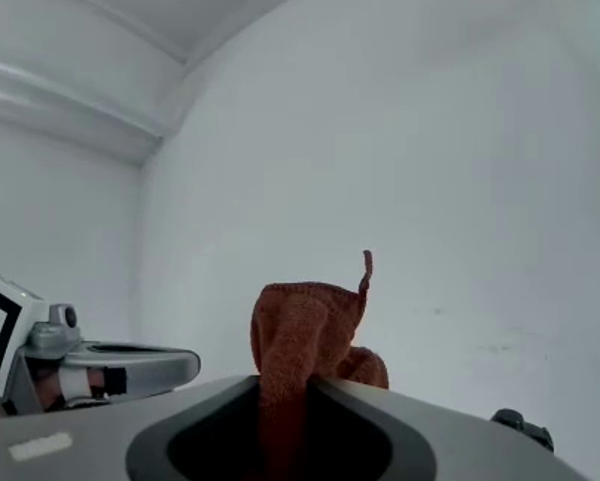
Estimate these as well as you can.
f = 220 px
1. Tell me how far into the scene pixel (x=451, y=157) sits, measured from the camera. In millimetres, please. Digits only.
442
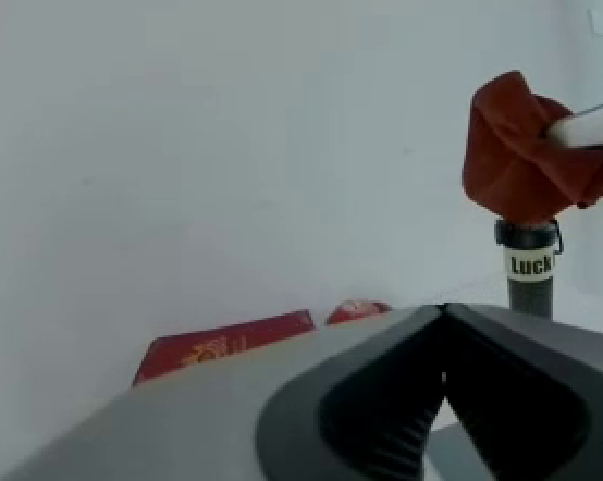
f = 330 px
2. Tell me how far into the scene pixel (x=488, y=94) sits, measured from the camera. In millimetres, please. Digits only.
201
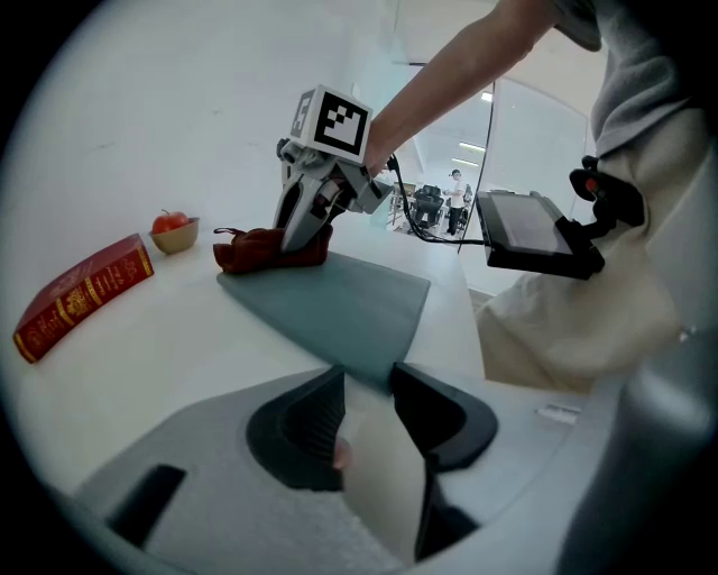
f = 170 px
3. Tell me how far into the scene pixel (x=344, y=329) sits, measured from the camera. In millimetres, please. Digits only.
146
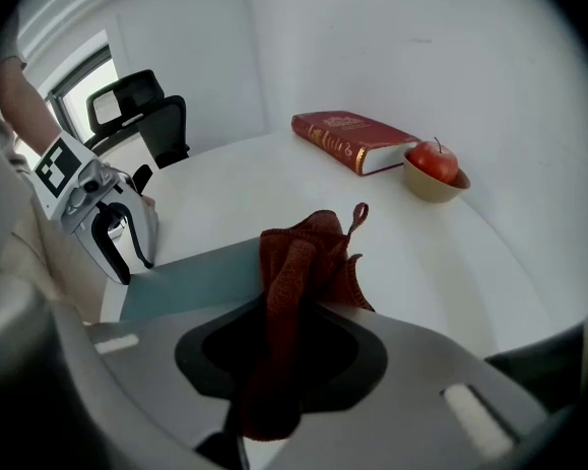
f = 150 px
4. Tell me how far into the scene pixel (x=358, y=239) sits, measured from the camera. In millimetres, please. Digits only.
169
